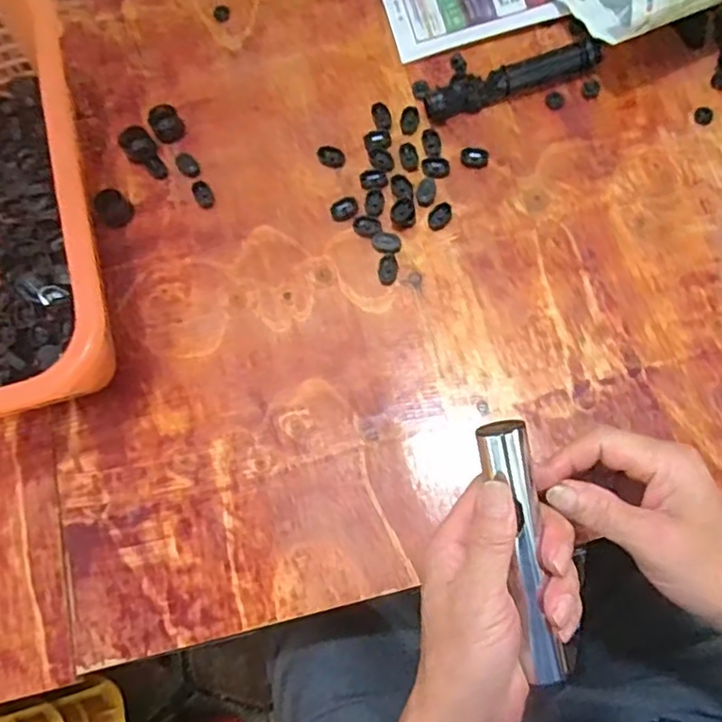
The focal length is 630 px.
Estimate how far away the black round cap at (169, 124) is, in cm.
52.3
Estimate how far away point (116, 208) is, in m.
0.495
